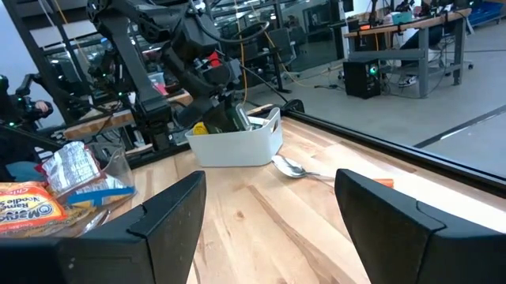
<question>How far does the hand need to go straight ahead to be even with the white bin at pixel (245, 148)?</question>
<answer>379mm</answer>
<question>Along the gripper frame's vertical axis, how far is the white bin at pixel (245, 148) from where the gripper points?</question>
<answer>138mm down</answer>
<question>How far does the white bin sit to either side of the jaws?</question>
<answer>24mm left</answer>
